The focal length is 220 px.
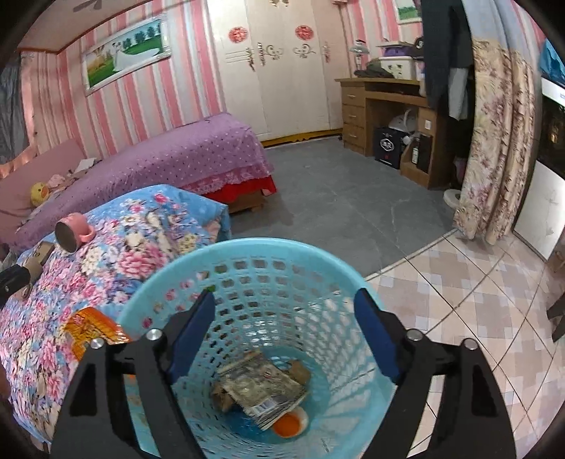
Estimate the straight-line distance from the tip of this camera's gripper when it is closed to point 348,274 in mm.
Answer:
78

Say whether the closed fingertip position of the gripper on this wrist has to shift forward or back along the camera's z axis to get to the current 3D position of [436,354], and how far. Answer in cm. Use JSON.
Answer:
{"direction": "back", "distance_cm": 7.3}

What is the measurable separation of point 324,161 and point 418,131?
2.871 ft

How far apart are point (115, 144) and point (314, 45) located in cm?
287.0

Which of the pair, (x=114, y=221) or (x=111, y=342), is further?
(x=114, y=221)

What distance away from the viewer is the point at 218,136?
0.94 metres

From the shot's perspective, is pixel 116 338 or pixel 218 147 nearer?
pixel 116 338

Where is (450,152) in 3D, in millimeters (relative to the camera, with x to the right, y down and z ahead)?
(1144, -542, 1092)

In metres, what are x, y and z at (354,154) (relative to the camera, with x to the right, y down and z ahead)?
(0.676, -0.727, 1.890)

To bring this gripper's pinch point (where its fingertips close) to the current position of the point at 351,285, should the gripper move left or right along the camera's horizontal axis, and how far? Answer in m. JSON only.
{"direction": "right", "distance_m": 0.059}

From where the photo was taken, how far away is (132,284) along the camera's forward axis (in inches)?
8.82

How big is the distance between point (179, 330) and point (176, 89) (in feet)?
10.10

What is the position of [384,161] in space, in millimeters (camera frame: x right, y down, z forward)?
(859, -596, 1647)

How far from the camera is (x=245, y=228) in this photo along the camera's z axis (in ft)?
3.78

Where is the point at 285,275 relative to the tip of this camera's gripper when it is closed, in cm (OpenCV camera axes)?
(0.2, 1.3, 11.6)

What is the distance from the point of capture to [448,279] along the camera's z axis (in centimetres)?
68.0

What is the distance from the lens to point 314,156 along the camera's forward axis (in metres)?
1.96

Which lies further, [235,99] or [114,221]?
[235,99]

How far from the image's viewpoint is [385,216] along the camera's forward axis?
1.07m

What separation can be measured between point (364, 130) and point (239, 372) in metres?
1.97

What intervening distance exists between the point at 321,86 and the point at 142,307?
273.2cm

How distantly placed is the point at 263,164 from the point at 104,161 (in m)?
1.90

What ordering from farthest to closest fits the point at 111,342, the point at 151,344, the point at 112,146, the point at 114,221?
the point at 112,146 → the point at 114,221 → the point at 111,342 → the point at 151,344

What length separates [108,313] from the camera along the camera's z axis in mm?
176

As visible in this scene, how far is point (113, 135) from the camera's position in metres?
2.08

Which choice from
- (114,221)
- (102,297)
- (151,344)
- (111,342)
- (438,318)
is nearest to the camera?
(151,344)

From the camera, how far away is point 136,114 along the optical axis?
2077 mm
